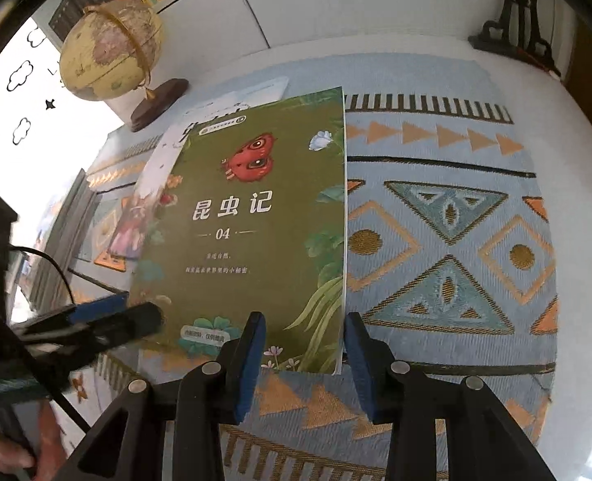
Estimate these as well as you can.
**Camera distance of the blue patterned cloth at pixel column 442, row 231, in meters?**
It's roughly 0.128 meters from the lens.

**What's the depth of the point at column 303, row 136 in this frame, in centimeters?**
Roughly 17.9 centimeters from the viewpoint.

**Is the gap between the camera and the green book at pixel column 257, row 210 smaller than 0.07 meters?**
No.

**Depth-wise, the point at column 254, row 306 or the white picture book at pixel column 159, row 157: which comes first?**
The point at column 254, row 306 is closer to the camera.

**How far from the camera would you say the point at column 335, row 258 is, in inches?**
The depth is 5.2 inches.

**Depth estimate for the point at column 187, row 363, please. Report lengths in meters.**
It's 0.142 meters away.

